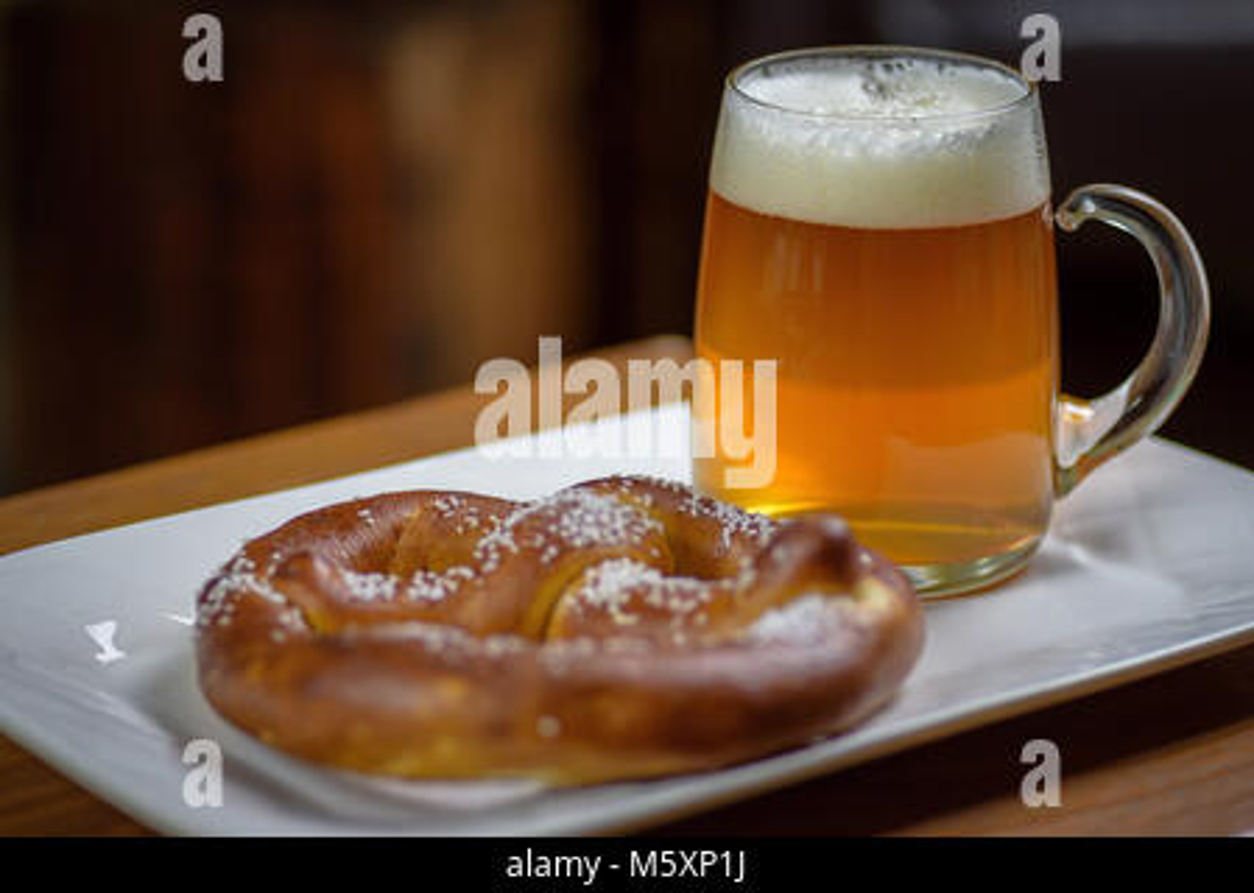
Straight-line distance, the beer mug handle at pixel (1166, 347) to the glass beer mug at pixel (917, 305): 79 millimetres.
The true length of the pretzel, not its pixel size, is 144 millimetres.
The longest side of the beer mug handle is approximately 73 millimetres.
